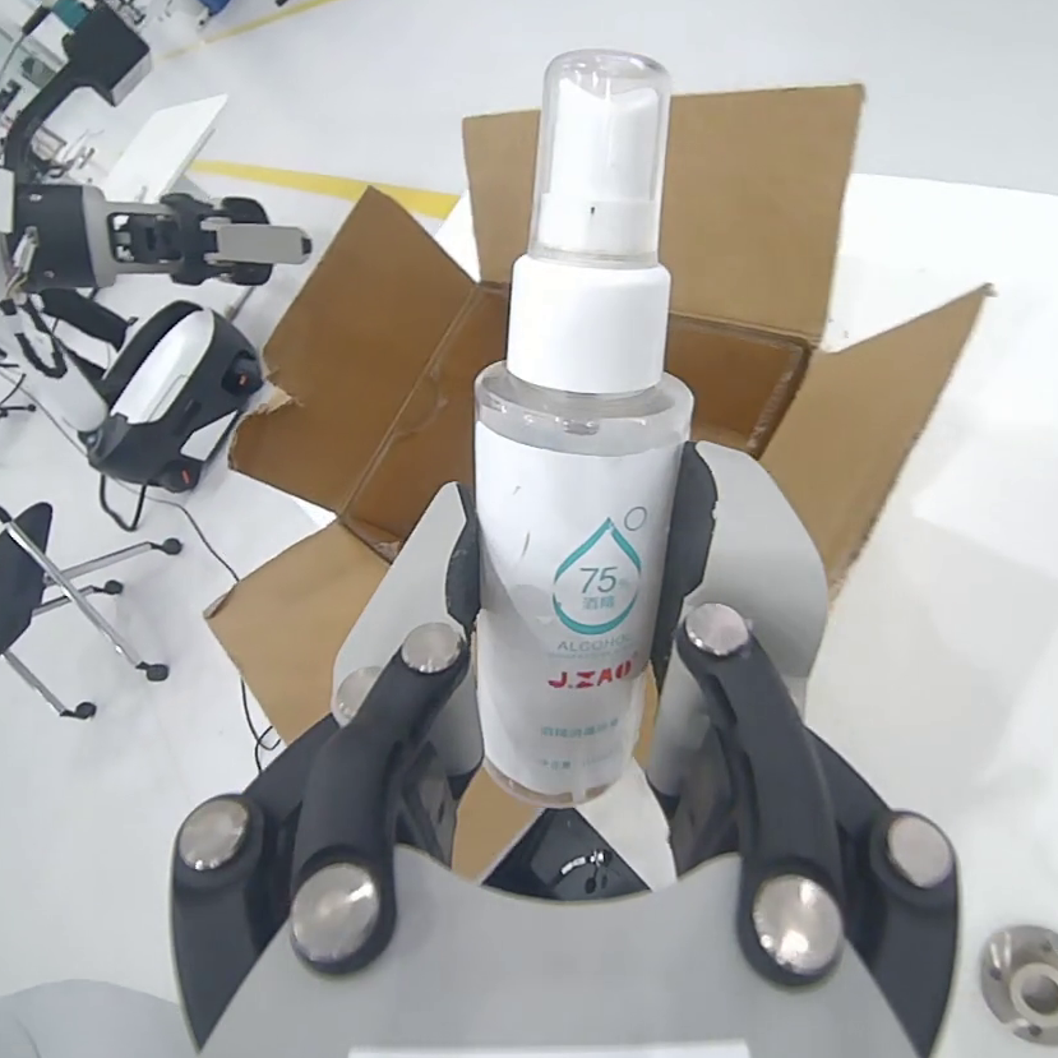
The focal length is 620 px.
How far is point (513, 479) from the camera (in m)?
0.102
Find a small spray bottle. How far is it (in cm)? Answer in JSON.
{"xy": [583, 421], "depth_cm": 9.5}
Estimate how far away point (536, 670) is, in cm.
11.5
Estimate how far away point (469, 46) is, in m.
2.498
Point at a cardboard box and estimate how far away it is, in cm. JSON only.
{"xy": [379, 351], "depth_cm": 48.4}
